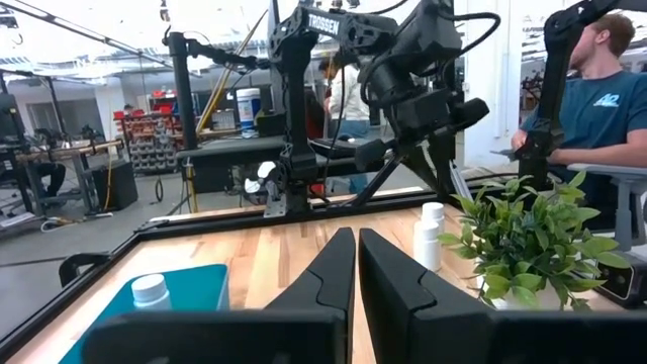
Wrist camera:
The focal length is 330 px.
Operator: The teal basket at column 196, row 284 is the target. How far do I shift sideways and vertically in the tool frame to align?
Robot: Go 7.2 inches to the left and 8.5 inches down.
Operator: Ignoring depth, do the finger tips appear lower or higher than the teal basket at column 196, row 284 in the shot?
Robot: The finger tips are higher in the shot.
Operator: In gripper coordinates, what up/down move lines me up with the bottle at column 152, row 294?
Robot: In the gripper's own frame, the vertical correction needed to align with the bottle at column 152, row 294 is 7.9 inches down.
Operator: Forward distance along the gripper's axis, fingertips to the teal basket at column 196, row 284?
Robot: That'd be 10.4 inches.
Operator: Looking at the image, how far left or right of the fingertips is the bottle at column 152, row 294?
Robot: Maybe 8.6 inches to the left.
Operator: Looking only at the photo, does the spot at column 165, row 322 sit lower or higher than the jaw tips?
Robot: The spot at column 165, row 322 is lower in the photo.
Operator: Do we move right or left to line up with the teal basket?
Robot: The teal basket? left.
